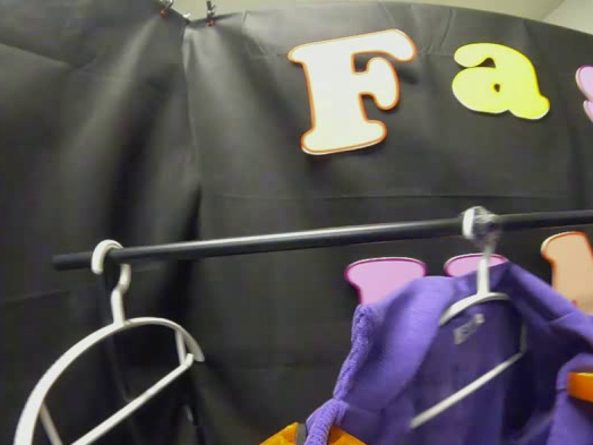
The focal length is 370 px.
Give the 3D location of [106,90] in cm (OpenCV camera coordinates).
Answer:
(-32.1, -26.4, 51.9)

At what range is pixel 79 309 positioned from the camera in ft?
1.35

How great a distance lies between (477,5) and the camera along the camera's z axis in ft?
2.33

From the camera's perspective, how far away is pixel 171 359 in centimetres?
59.4

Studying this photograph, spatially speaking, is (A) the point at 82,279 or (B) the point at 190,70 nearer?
(A) the point at 82,279

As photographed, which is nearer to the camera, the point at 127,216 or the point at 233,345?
the point at 127,216

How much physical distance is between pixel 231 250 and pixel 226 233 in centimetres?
39.1

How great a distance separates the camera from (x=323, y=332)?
646 mm

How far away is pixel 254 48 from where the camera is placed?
75.6 cm

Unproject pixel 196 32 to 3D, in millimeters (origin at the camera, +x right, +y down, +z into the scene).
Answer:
(-257, -555, 780)

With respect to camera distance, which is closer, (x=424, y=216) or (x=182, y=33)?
(x=424, y=216)

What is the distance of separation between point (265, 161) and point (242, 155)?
49 mm

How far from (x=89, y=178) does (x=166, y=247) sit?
10.58 inches

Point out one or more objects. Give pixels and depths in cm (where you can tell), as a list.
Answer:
- purple ribbed garment (495, 388)
- black rail (370, 236): 30.1 cm
- empty white hanger (100, 388)

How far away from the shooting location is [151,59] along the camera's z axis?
2.084ft

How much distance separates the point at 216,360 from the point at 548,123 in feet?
2.94

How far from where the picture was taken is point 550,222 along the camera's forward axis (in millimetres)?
298

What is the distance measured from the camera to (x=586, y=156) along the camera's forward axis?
59.5cm
